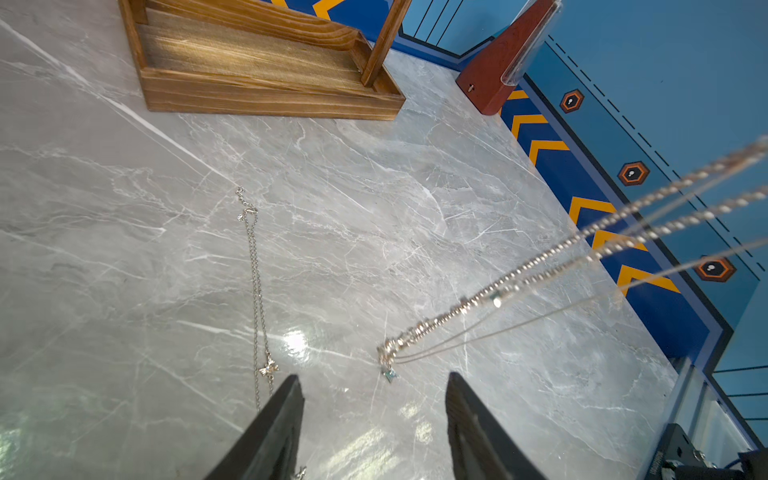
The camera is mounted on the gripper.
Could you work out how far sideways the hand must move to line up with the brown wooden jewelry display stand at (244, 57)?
15.9 centimetres left
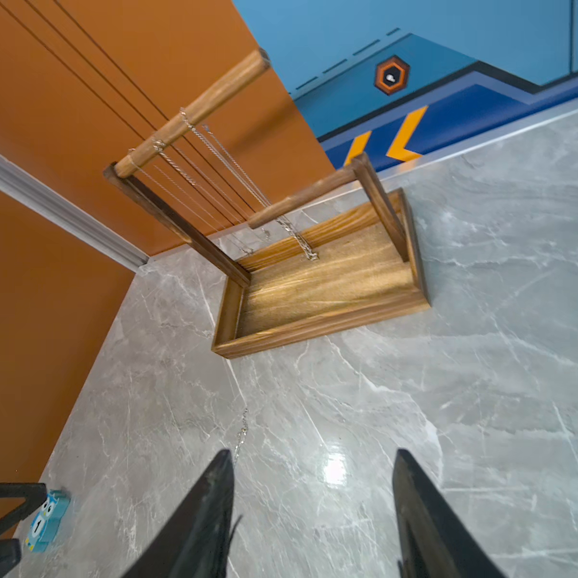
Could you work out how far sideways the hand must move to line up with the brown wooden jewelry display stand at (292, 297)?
3.4 centimetres left
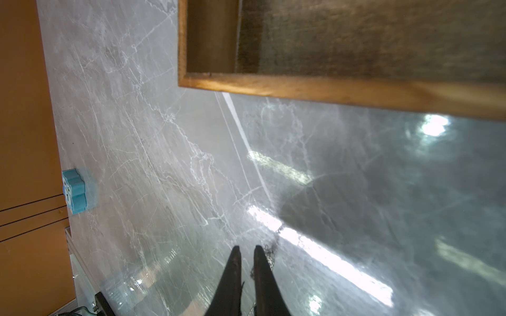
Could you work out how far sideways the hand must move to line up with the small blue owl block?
31.4 centimetres left
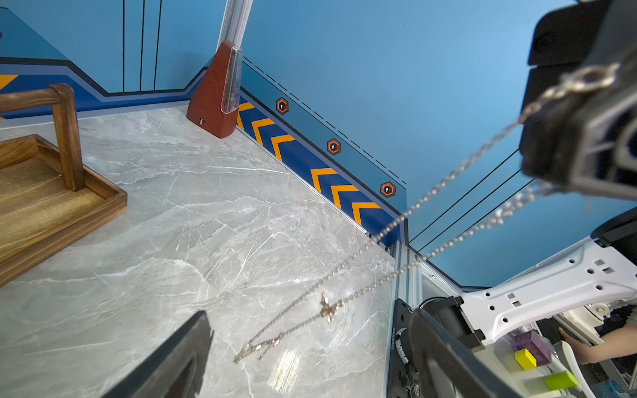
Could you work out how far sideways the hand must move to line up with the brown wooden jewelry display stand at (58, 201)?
35.3 centimetres left
